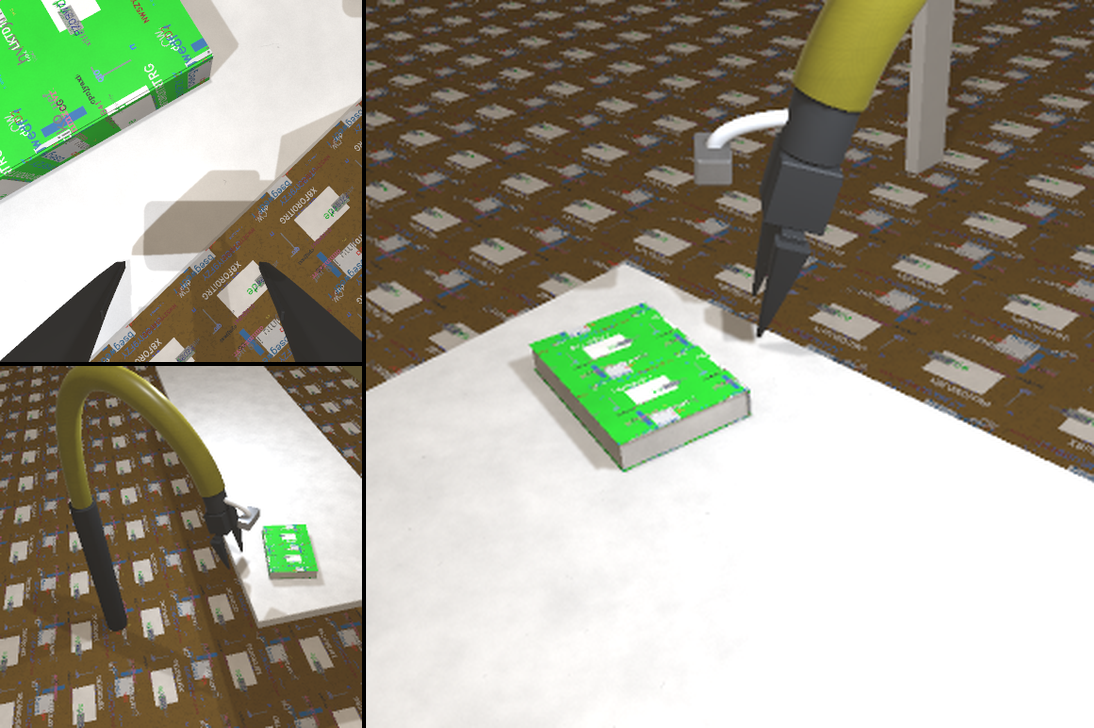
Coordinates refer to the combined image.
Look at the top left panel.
Q: how far do the fingers have to go forward to get to the book
In inches, please.
A: 0.4
Q: vertical offset, wrist-cam image, gripper line to the book
In inches, please.
A: up: 3.6
Q: left/right distance from the fingertips to the book
In inches, please.
A: left: 2.6
